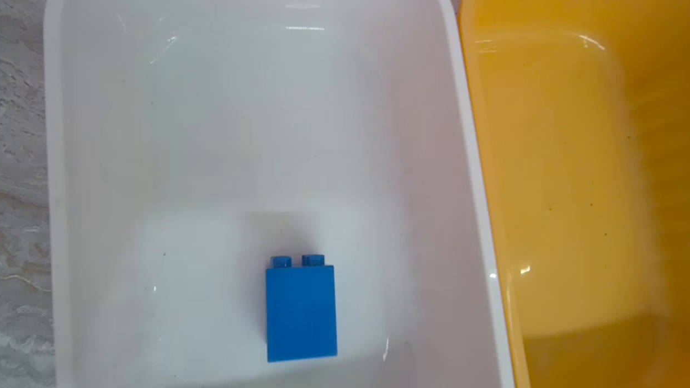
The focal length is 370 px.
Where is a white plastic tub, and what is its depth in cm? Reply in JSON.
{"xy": [260, 118], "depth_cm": 20.7}
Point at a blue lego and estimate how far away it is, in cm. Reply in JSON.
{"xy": [301, 288], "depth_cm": 16.9}
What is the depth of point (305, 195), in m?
0.207
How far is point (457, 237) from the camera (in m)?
0.168
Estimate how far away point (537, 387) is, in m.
0.214
